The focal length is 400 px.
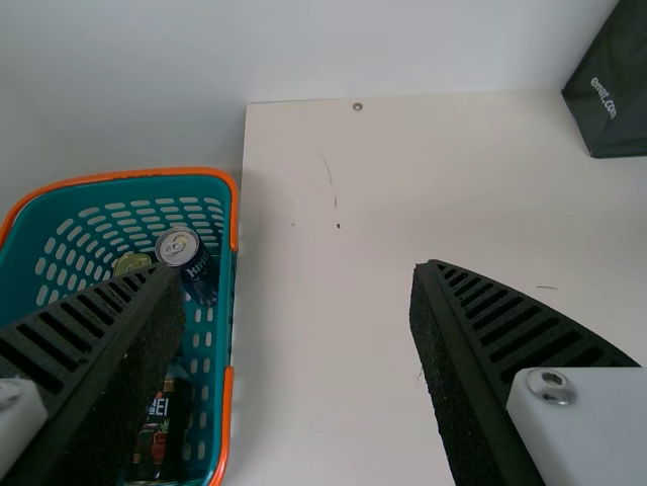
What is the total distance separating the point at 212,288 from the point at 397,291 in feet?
0.862

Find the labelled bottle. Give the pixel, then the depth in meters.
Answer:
(161, 429), 0.472 meters

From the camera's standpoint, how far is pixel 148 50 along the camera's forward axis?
0.525 m

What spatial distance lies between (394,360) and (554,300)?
202 mm

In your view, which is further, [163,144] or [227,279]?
[163,144]

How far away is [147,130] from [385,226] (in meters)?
0.430

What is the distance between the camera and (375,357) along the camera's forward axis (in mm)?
434

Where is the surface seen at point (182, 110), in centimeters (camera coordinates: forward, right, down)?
(61.8, -22.2, -19.8)

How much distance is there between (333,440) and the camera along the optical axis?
0.398m

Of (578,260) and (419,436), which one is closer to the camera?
(419,436)

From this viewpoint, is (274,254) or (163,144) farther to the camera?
(163,144)

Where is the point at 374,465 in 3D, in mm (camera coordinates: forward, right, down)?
(387, 50, 225)

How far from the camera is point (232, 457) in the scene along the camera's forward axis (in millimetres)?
394

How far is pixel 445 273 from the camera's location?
4.39 inches

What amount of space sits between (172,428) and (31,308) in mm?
221

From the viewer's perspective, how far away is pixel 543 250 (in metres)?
0.484

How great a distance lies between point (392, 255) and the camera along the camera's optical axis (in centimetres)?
48.8

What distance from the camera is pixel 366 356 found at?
17.11 inches
